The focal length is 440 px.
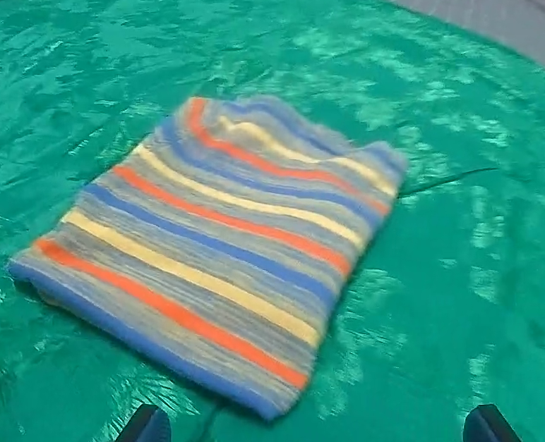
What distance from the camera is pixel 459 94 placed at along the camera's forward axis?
587 mm

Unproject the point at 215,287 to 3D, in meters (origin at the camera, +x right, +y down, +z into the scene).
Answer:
(-0.035, 0.041, 0.265)

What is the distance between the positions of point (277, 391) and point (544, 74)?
3.050ft

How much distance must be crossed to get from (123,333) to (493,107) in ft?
1.922

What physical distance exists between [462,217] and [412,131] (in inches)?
5.62

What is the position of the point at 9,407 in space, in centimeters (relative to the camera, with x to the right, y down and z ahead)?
(-16.3, 10.4, 21.1)

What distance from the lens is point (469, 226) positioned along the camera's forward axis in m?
0.369

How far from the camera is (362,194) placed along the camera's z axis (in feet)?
1.146

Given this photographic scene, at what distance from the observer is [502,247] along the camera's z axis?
1.166 ft

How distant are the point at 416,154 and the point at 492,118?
20.6cm

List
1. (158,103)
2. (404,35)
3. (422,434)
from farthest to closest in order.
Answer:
1. (404,35)
2. (158,103)
3. (422,434)

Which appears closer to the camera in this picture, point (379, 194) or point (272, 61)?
point (379, 194)

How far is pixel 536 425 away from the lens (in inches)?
9.21

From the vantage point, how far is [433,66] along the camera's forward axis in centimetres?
64.7

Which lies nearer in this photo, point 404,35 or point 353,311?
point 353,311

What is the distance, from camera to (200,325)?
24.5 cm

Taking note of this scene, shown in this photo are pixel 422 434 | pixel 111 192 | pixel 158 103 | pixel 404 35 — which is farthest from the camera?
pixel 404 35

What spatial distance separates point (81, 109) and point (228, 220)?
0.258 m

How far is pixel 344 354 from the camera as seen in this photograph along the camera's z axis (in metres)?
0.261

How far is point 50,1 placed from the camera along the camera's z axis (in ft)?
2.409

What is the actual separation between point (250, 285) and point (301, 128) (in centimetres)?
19.8

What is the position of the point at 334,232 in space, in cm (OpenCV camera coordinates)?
(4.5, 0.8, 31.2)

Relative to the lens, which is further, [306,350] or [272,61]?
[272,61]
